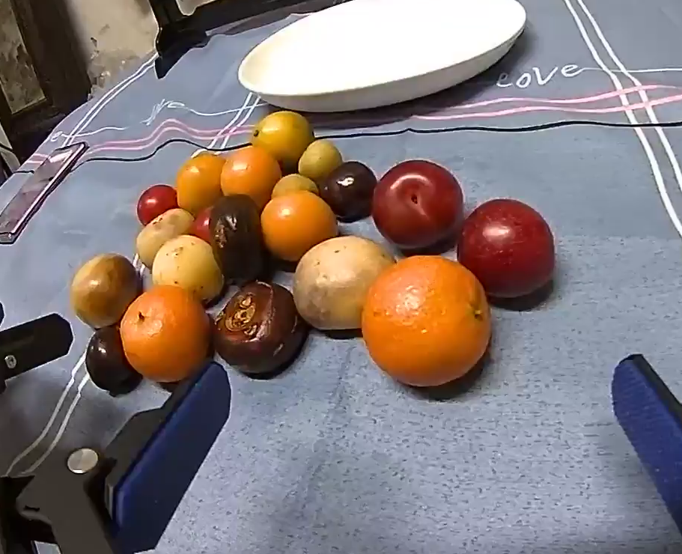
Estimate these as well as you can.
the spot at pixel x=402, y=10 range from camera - 16.7 inches
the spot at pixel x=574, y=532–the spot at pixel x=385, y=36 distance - 17.4 inches
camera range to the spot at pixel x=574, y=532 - 4.4 inches
